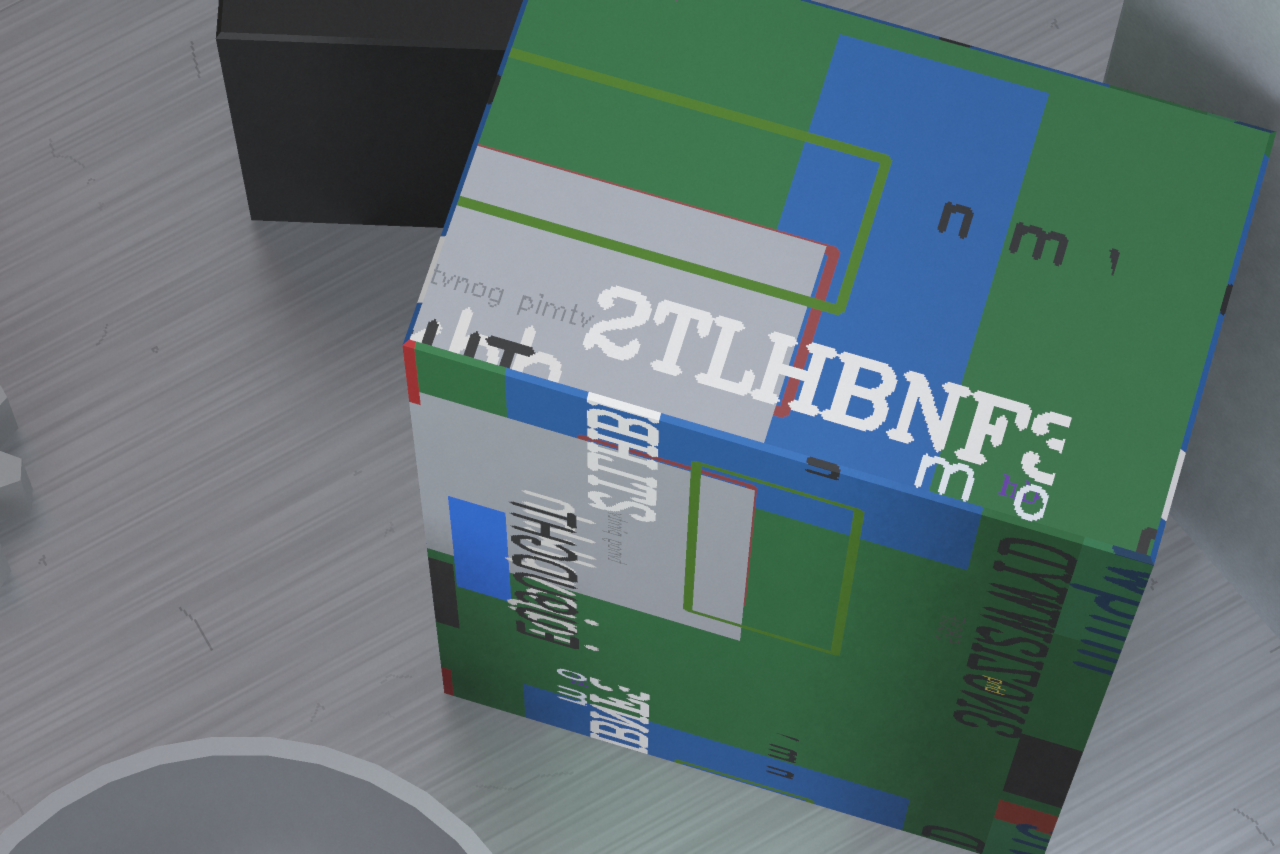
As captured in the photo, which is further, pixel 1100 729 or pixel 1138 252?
pixel 1100 729

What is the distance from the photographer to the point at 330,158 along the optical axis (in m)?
0.733

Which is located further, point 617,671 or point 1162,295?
point 617,671

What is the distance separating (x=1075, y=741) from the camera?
25.61 inches

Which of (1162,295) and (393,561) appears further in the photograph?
(393,561)

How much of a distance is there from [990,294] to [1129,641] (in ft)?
0.549

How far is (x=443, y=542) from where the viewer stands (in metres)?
0.654

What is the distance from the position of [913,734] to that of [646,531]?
0.240 feet

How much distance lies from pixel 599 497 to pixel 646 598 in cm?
4.0

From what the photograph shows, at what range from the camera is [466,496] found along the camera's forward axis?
24.82 inches

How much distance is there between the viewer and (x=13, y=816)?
725mm

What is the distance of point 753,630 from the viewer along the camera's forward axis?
2.126ft

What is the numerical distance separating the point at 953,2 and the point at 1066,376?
20.9 cm

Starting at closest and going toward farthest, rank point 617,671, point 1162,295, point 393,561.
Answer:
point 1162,295, point 617,671, point 393,561

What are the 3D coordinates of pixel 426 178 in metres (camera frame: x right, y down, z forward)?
(-0.036, -0.042, 0.739)

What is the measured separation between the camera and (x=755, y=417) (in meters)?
0.576

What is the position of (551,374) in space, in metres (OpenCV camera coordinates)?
(-0.012, -0.007, 0.577)

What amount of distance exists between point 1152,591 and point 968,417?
0.563 feet

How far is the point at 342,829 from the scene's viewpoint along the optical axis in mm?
702

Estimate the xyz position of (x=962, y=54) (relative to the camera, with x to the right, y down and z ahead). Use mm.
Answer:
(43, -50, 593)

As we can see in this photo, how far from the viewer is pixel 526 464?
60.9 cm

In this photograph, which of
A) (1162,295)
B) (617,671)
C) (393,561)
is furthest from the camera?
(393,561)

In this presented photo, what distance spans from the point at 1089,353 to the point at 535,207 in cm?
7.5
